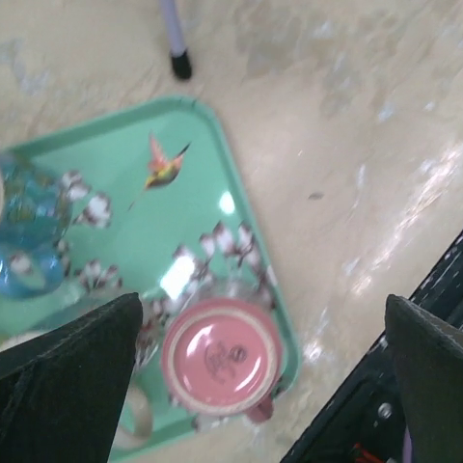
measured depth of the pink mug ... 29.0 cm
TCP lateral offset to the pink mug ... left: 3.7 cm
estimated depth of the tray at (144, 248) ... 39.4 cm
